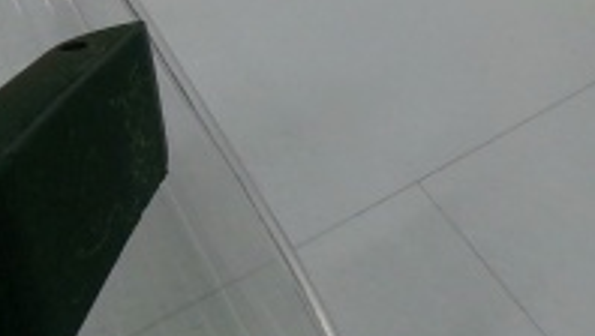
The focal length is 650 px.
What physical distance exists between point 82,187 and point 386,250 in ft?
0.432

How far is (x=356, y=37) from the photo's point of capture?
254 millimetres

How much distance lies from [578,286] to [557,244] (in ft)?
0.048

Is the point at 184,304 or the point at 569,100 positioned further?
the point at 569,100

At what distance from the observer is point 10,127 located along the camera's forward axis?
0.074 meters

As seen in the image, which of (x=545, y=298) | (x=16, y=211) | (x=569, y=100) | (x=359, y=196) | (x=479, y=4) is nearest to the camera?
(x=16, y=211)

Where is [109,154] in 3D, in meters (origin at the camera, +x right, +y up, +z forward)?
(-0.023, 0.002, 0.088)

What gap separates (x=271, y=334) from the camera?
0.188 metres

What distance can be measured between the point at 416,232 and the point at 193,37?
11.5 cm

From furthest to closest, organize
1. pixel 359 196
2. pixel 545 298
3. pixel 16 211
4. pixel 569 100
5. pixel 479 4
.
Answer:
pixel 479 4, pixel 569 100, pixel 359 196, pixel 545 298, pixel 16 211

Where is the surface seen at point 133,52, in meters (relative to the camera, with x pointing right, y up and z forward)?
(-0.022, 0.016, 0.094)

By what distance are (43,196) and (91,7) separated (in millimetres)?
207

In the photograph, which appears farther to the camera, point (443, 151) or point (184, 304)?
point (443, 151)

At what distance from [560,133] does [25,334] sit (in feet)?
0.643

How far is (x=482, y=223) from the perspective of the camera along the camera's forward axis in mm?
205

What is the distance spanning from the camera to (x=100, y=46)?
91 millimetres

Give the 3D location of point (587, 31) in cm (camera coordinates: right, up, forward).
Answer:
(12.1, 5.7, 25.5)

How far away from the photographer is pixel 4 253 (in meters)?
0.071

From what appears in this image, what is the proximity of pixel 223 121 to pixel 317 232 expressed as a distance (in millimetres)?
54

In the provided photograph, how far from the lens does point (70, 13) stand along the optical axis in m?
0.263

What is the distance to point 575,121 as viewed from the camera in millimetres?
228

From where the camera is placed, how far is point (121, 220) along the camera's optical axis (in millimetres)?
92

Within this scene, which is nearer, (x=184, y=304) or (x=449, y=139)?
(x=184, y=304)
